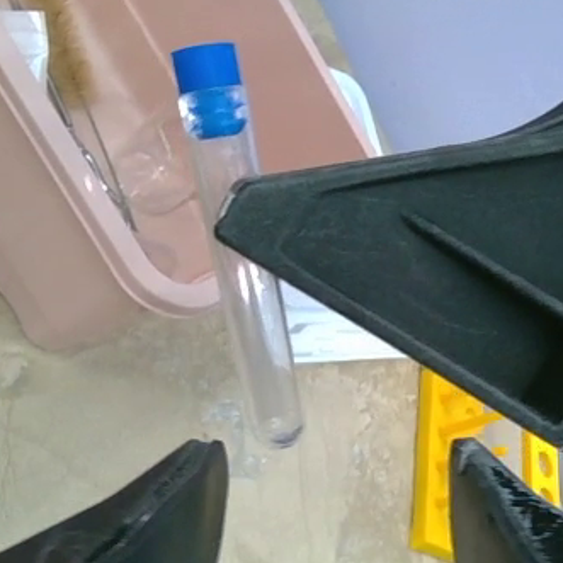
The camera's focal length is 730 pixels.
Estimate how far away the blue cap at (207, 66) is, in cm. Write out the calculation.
Actual span ≈ 1.1 cm
Endpoints: (175, 72), (236, 62)
Span in pixels = √((236 − 175)² + (72 − 62)²) = 62 px
Distance from the camera = focal length × actual span / span in pixels = 730 × 1.1 / 62 = 13.0 cm
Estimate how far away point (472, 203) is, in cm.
14.6
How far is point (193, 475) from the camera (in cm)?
11.6
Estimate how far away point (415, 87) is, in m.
0.758
